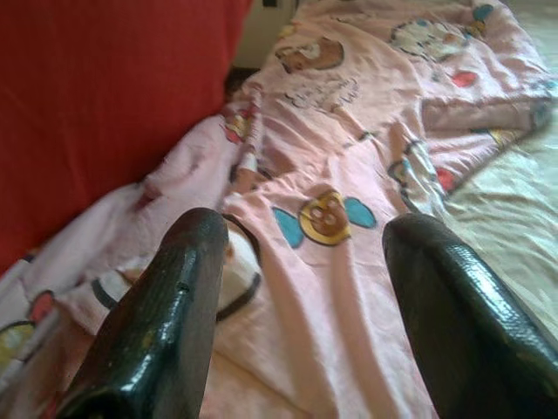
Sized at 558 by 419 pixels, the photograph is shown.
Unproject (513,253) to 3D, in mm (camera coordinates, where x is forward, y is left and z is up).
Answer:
(463, -318, -61)

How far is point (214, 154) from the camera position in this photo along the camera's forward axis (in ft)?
1.74

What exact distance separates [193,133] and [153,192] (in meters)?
0.15

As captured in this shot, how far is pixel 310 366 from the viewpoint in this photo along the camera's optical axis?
313mm

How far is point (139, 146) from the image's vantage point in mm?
471

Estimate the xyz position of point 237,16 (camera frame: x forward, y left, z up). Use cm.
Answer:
(54.8, 6.3, 30.1)

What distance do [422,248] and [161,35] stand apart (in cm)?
40.6

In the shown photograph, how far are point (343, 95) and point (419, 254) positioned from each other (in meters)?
0.70

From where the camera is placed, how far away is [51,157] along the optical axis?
340 mm

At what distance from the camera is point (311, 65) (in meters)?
0.82

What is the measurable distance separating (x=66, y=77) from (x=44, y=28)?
47 millimetres

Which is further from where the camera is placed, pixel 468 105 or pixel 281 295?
pixel 468 105

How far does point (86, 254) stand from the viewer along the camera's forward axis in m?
0.40

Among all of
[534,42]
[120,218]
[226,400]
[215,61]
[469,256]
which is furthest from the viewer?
[534,42]

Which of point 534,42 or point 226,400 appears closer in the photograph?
point 226,400

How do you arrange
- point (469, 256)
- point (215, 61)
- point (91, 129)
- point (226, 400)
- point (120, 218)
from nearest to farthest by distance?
point (469, 256)
point (226, 400)
point (91, 129)
point (120, 218)
point (215, 61)

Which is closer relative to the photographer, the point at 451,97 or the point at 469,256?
the point at 469,256

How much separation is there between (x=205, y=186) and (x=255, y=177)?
0.09 meters

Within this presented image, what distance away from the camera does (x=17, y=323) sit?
1.097 feet

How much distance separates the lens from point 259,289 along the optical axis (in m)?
0.33

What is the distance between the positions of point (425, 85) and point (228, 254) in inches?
25.11

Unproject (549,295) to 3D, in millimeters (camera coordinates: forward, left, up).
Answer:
(419, -332, -107)

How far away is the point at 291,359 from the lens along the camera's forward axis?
1.035ft
